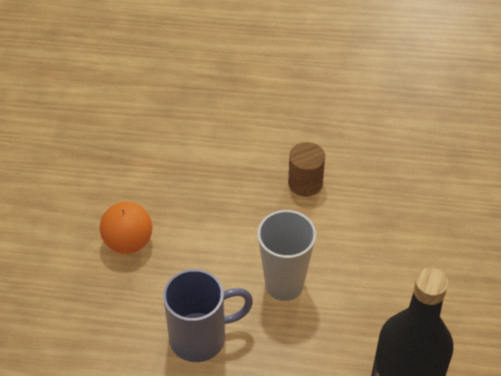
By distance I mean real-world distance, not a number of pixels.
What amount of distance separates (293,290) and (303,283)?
0.72 inches

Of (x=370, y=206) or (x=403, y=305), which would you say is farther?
(x=370, y=206)

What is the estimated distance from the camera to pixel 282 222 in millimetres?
1215

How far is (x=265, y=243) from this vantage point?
1.222 meters

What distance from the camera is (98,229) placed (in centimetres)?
132.6

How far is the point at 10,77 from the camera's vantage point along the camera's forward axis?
1.501m

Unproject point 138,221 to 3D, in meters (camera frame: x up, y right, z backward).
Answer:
(-0.042, -0.142, -1.263)

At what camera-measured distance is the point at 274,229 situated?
4.001ft

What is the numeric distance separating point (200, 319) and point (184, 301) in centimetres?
9.1

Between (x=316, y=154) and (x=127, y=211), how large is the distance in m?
0.264

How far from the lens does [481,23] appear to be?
157.3 centimetres

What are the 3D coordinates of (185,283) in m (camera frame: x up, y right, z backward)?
(-0.115, -0.077, -1.184)

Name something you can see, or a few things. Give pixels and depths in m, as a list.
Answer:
- mug [196,302]: 1.221 m
- cup [286,241]: 1.242 m

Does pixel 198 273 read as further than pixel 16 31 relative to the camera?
No

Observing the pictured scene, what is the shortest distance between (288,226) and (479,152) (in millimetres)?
350

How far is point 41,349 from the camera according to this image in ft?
3.982

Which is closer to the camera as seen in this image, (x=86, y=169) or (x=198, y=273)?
(x=198, y=273)

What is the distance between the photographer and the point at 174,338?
1176mm
